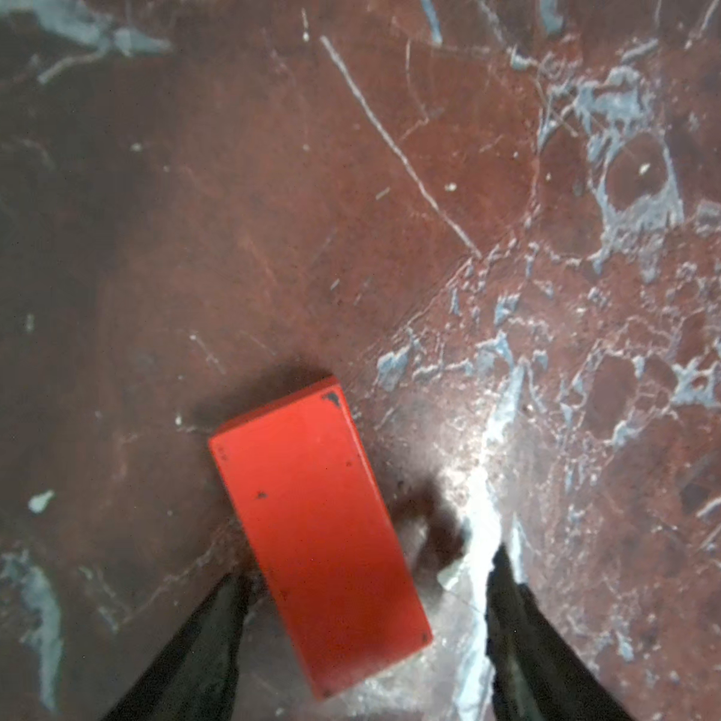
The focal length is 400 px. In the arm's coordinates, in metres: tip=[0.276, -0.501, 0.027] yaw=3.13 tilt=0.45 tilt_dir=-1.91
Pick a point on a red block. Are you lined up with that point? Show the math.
Red block: at (319, 538)
Spot straight below the gripper: (364, 586)
Offset right in the image ≈ -0.010 m
Offset up in the image ≈ 0.016 m
Image right, in the arm's axes = (cos(yaw), sin(yaw)) = (cos(3.13), sin(3.13)) = (-1.000, 0.012)
Image up, in the arm's axes = (-sin(yaw), cos(yaw)) = (-0.012, -1.000)
Move = offset right × image right + offset up × image up = -0.010 × (-1.000, 0.012) + 0.016 × (-0.012, -1.000) = (0.010, -0.016) m
New position = tip + move = (0.276, -0.501) + (0.010, -0.016) = (0.286, -0.517) m
Distance to move = √(0.010² + (-0.016)²) = 0.019 m
Lined up (within 0.02 m)? 0.019 < 0.02, so yes
